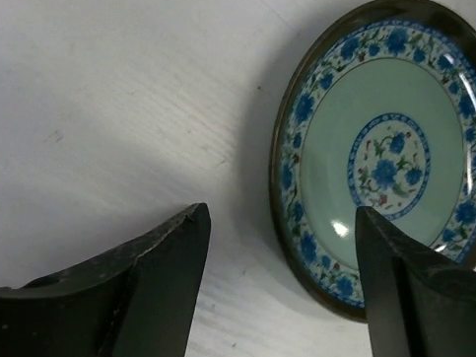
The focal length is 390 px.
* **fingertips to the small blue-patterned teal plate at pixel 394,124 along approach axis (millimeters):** 56
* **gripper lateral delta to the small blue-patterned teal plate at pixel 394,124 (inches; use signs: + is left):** -2.1
